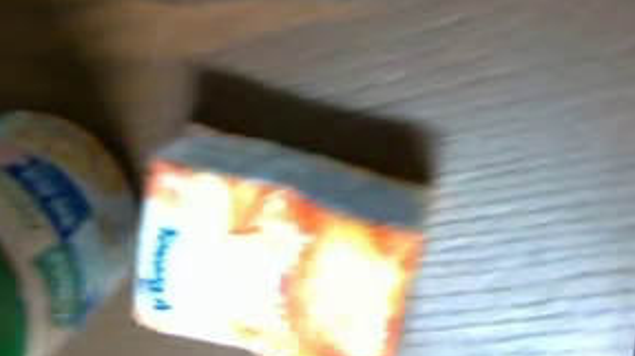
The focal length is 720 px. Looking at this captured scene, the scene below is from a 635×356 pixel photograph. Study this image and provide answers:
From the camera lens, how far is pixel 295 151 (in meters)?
0.194

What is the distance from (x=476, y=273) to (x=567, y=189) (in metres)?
0.034

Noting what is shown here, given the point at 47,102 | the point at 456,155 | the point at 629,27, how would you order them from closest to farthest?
1. the point at 629,27
2. the point at 456,155
3. the point at 47,102

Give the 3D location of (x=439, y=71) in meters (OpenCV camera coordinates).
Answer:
(0.031, -0.027, 0.184)

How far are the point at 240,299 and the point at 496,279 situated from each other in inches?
2.72

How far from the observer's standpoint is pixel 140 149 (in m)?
0.214

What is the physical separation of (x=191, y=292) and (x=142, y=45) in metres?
0.071

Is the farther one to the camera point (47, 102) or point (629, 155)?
point (47, 102)

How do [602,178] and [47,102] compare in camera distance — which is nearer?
[602,178]

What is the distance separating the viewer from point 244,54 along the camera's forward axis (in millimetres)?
195

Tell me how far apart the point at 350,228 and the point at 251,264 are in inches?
1.10

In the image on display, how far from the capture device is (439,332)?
210 millimetres

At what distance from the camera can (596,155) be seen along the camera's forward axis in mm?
182

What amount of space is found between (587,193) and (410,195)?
1.73 inches

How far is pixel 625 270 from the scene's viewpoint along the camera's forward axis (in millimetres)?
190

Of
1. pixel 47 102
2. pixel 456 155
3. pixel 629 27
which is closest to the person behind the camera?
pixel 629 27

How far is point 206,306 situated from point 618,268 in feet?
0.345

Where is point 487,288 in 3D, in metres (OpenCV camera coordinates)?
(0.045, 0.029, 0.202)

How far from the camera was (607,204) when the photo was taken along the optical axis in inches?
7.29

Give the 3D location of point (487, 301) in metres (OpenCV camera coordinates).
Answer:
(0.046, 0.033, 0.203)

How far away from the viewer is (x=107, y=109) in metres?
0.212

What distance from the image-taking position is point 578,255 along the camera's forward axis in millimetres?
192

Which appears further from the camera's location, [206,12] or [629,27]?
[206,12]
